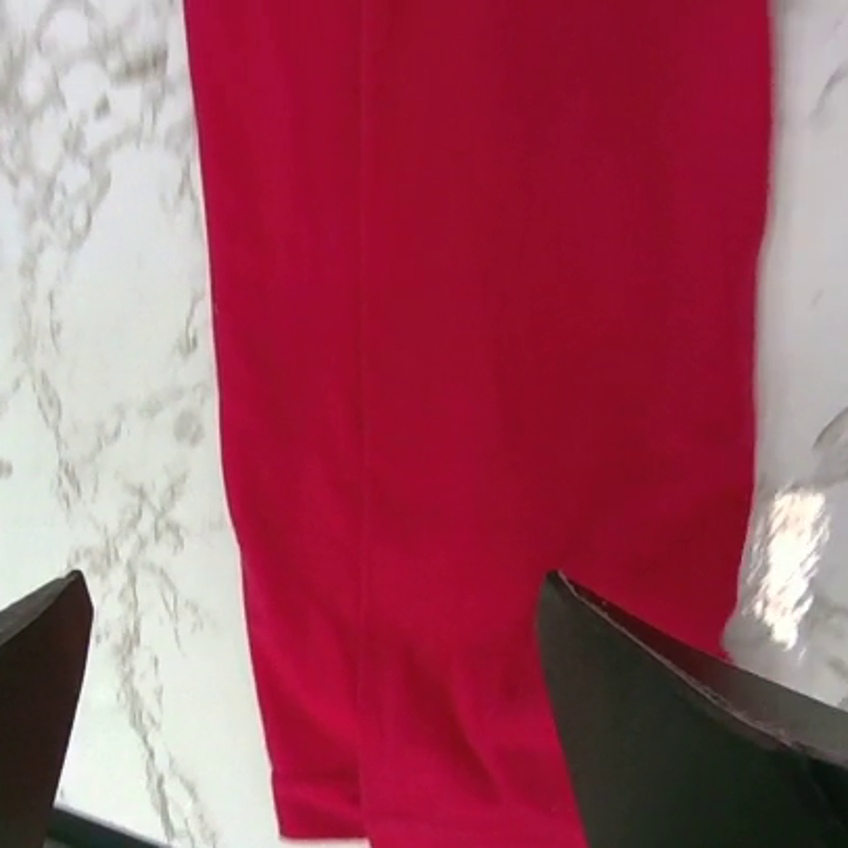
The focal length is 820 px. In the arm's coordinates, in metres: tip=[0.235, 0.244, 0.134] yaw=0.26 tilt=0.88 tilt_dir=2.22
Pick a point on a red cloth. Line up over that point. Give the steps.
Red cloth: pixel (487, 197)
Spot straight below the gripper: (472, 527)
Offset right in the image ≈ 0.005 m
Offset up in the image ≈ 0.101 m
Image right, in the arm's axes = (cos(yaw), sin(yaw)) = (cos(0.26), sin(0.26)) = (0.966, 0.257)
Image up, in the arm's axes = (-sin(yaw), cos(yaw)) = (-0.257, 0.966)
Move = offset right × image right + offset up × image up = 0.005 × (0.966, 0.257) + 0.101 × (-0.257, 0.966) = (-0.021, 0.099) m
Goal = tip + move = (0.235, 0.244) + (-0.021, 0.099) = (0.214, 0.343) m
Length of the move = √((-0.021)² + 0.099²) = 0.101 m
Lined up before moving (within 0.02 m)? 0.101 ≥ 0.02, so no
